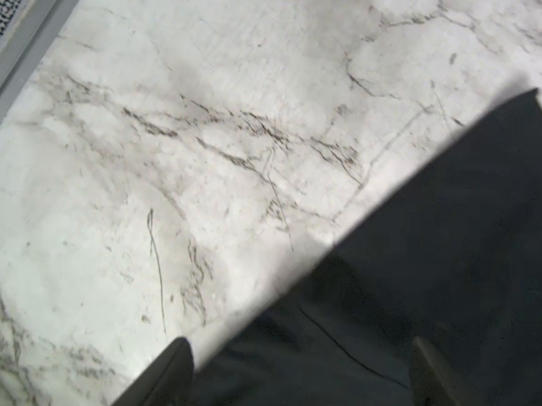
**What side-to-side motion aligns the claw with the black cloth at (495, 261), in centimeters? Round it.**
11 centimeters to the right, more or less.

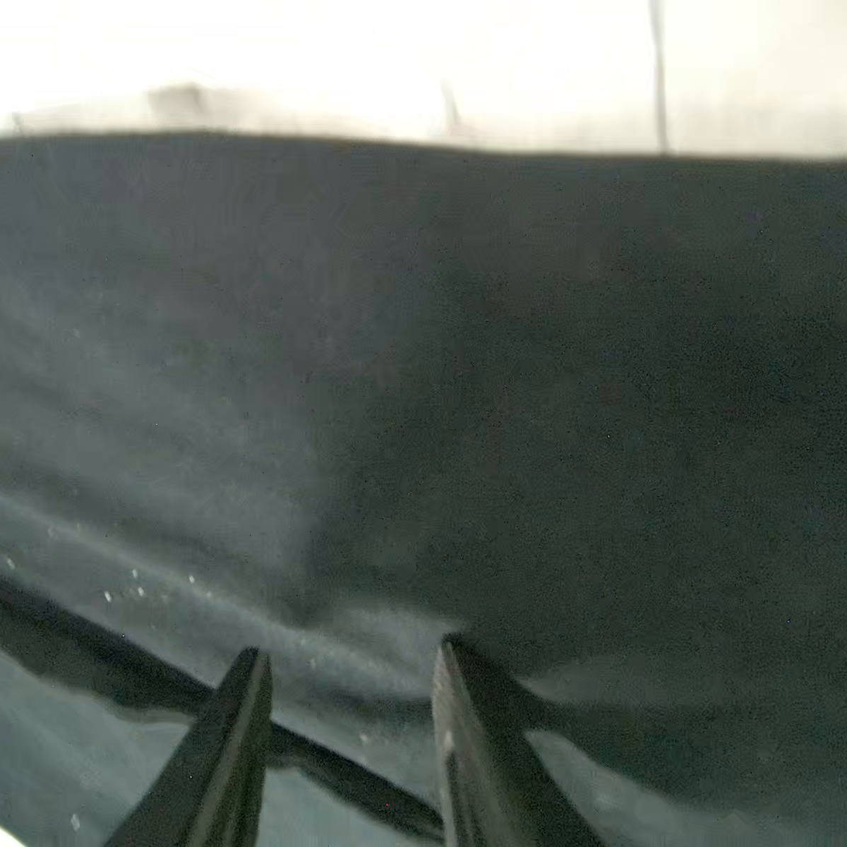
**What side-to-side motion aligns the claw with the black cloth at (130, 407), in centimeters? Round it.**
5 centimeters to the left, more or less.

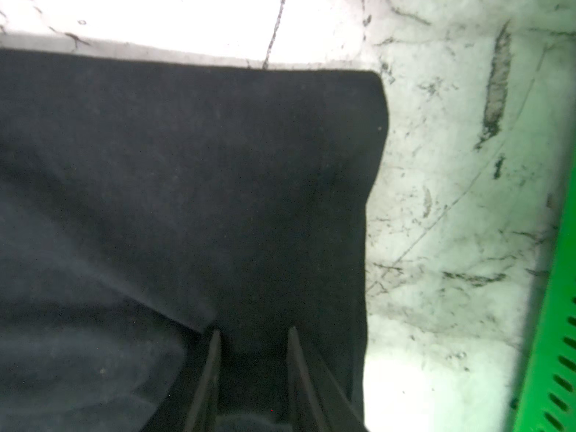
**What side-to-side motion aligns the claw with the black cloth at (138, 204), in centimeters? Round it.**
4 centimeters to the left, more or less.

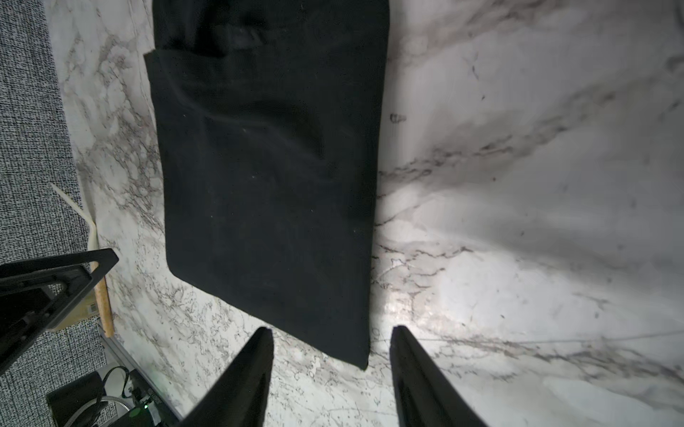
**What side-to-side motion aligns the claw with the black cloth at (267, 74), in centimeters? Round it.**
4 centimeters to the left, more or less.

